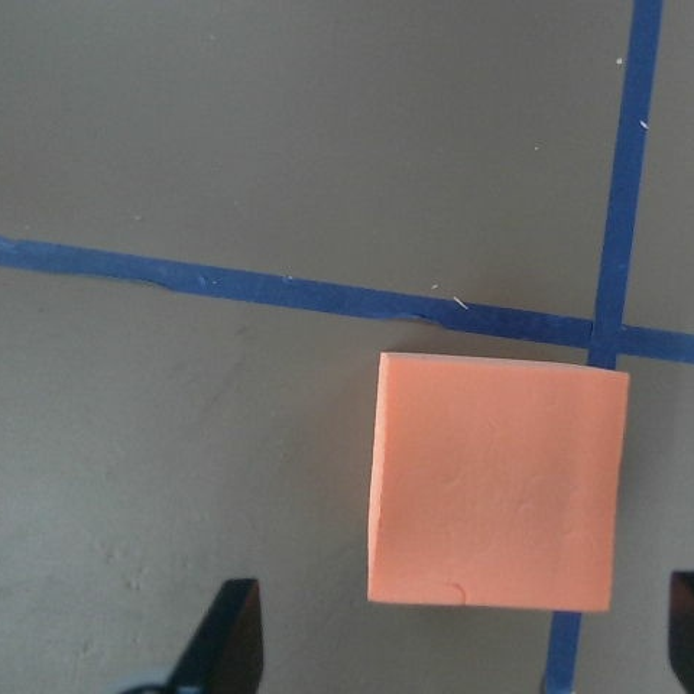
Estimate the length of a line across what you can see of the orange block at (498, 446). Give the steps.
Physical size ≈ 6.1 cm
Edges: (486, 605), (505, 360)
Size in pixels = √((505 − 486)² + (605 − 360)²) = 246 px
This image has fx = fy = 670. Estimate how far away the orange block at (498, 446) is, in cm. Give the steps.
Distance = focal length × physical size ÷ size in pixels = 670 × 6.1 ÷ 246 = 16.6 cm
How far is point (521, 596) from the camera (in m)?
0.166
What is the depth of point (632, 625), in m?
0.227
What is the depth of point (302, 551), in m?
0.222
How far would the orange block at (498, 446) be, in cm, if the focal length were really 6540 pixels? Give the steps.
Distance = focal length × physical size ÷ size in pixels = 6540 × 6.1 ÷ 246 = 162.2 cm
